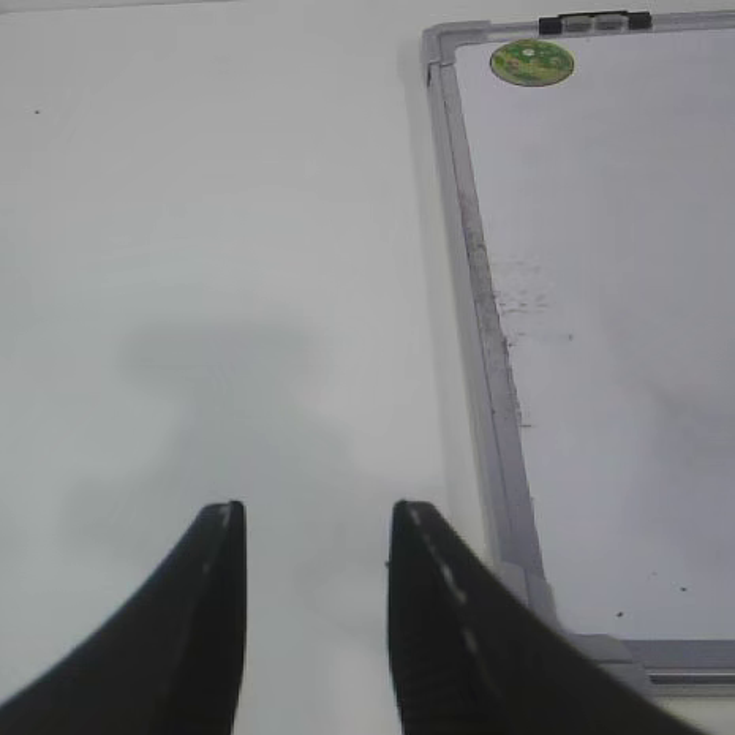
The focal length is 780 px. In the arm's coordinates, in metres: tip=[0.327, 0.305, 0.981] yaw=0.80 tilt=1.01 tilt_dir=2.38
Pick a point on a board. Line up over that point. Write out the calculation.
Board: at (652, 316)
Going straight down, the gripper lands: below the image
Gap right in the image ~ 0.167 m
Gap up in the image ~ 0.208 m
Image right, in the arm's axes = (cos(yaw), sin(yaw)) = (cos(0.80), sin(0.80)) = (0.697, 0.717)
Image up, in the arm's axes = (-sin(yaw), cos(yaw)) = (-0.717, 0.697)
Move = gap right * image right + gap up * image up = 0.167 * (0.697, 0.717) + 0.208 * (-0.717, 0.697) = (-0.033, 0.265) m
New position = tip + move = (0.327, 0.305) + (-0.033, 0.265) = (0.294, 0.570) m
Distance to move = sqrt((-0.033)**2 + 0.265**2) = 0.267 m
Lined up already (within 0.02 m)? 0.267 >= 0.02, so no
